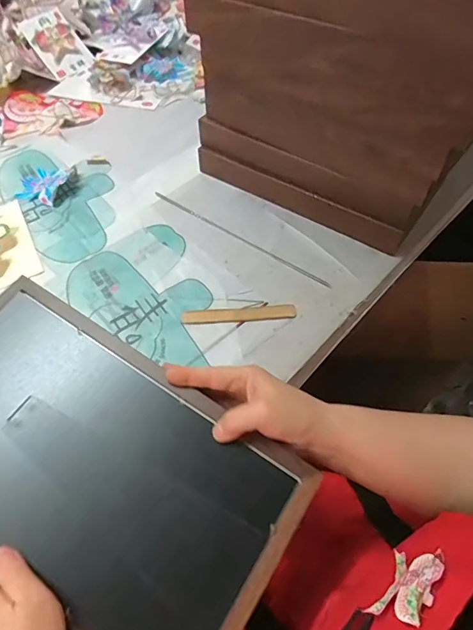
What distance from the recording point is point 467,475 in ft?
1.166

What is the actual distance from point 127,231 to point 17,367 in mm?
313

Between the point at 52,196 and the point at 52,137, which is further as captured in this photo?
the point at 52,137

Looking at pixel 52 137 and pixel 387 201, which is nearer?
pixel 387 201

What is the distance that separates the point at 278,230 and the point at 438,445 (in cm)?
37.1

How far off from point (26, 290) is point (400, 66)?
0.424m

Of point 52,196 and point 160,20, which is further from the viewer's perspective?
point 160,20

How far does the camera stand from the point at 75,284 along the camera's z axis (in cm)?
57.9

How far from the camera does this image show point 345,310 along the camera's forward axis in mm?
546

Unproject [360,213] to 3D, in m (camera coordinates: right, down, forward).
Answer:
(0.172, -0.142, 0.587)

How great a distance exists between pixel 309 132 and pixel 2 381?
0.458 metres

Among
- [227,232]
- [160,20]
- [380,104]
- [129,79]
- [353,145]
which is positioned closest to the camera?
[380,104]

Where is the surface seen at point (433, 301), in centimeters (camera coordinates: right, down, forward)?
(32.7, -2.3, 70.1)

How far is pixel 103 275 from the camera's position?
0.591 metres

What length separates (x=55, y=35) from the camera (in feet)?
3.088

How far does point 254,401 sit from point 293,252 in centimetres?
30.4

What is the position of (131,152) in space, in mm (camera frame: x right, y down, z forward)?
(-189, -294, 762)

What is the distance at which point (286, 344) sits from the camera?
0.522 metres

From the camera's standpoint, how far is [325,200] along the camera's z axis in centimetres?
60.8

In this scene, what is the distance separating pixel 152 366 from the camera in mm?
394

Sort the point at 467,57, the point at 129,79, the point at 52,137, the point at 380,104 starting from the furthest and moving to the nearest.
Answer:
the point at 129,79 → the point at 52,137 → the point at 380,104 → the point at 467,57

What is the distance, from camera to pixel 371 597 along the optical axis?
1.065 ft

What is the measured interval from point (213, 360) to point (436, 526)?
28.2 centimetres
